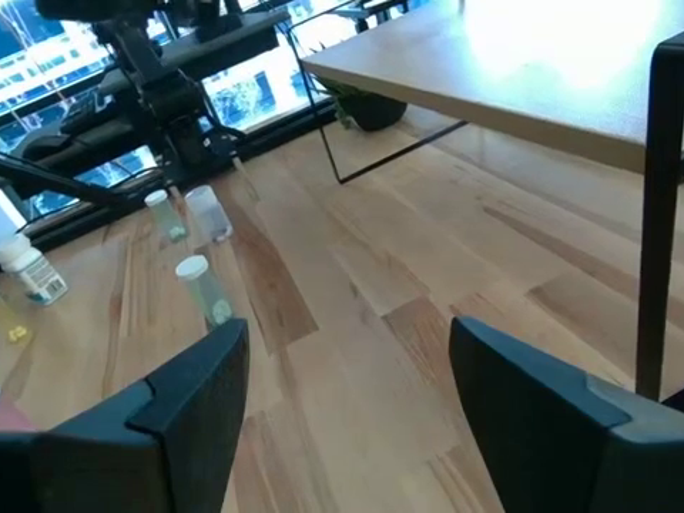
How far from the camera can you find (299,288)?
412mm

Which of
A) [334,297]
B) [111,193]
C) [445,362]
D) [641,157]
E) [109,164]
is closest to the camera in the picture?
[641,157]

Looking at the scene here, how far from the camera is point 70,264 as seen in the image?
0.61 m

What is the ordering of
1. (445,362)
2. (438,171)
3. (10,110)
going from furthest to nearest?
(10,110), (438,171), (445,362)

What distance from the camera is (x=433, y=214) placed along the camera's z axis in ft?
1.46

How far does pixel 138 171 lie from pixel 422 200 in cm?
53.3

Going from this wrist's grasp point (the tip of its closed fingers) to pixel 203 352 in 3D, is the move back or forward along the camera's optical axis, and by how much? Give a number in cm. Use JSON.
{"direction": "back", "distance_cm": 2.6}

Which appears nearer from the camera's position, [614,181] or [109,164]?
[614,181]

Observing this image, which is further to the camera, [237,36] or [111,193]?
[237,36]

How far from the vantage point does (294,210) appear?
540 mm

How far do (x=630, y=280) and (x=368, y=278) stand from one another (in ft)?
0.61

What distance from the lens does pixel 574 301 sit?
0.31 m

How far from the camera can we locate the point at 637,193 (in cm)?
38.4

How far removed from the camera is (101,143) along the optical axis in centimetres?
94.7

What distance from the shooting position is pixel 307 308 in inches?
15.18

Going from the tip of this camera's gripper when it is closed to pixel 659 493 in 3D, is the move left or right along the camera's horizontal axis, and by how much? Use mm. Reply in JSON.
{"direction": "right", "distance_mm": 31}

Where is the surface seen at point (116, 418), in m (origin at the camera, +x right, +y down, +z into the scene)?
(-0.030, 0.022, 0.060)

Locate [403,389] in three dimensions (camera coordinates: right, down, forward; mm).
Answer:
(38, 84, 293)

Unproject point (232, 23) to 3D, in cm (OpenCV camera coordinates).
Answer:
(-25.7, -54.7, 106.7)

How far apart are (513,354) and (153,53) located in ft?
2.26

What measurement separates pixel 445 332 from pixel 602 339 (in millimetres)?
92

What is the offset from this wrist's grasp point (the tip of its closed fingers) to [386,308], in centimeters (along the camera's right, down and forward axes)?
(3.0, 2.1, 24.9)

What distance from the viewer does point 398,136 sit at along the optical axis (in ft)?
2.05

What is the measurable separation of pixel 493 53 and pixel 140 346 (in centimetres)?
36.6

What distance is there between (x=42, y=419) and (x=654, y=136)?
0.44 meters

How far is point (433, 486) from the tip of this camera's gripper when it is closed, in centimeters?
16.9

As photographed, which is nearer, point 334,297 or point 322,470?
point 322,470
